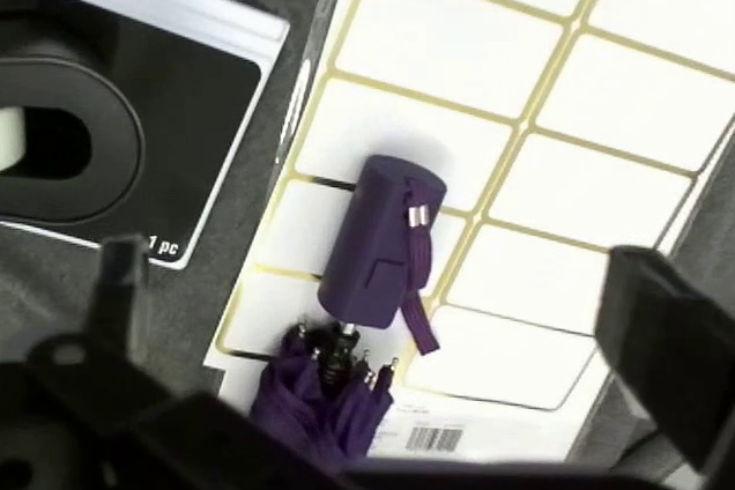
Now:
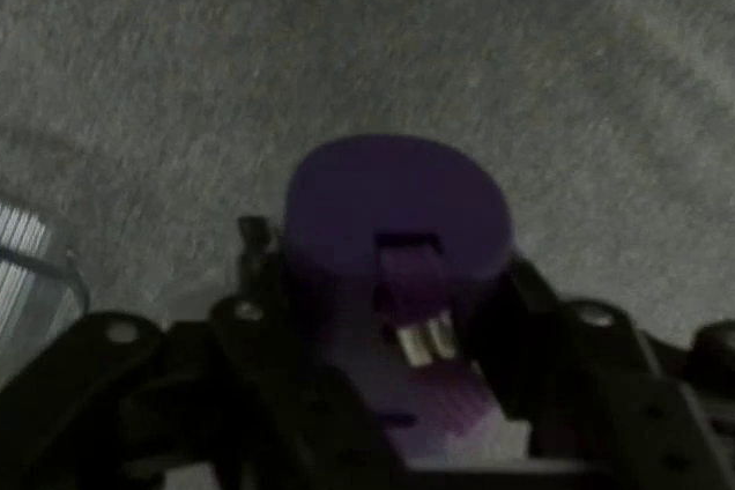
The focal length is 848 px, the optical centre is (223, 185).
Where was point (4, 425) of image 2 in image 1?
on the gripper
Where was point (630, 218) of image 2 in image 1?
hidden
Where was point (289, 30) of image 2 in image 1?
out of view
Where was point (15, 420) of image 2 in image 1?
on the gripper
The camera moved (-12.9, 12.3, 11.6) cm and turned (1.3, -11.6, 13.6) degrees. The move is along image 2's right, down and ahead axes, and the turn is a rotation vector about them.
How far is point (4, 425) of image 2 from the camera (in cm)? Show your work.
Same point in image 1: it moves with the camera, so can't triangulate
Depth by eye ≈ 9.9 cm
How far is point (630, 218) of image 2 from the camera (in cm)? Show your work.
Same point in image 1: hidden, so can't triangulate
Depth by eye ≈ 32.0 cm
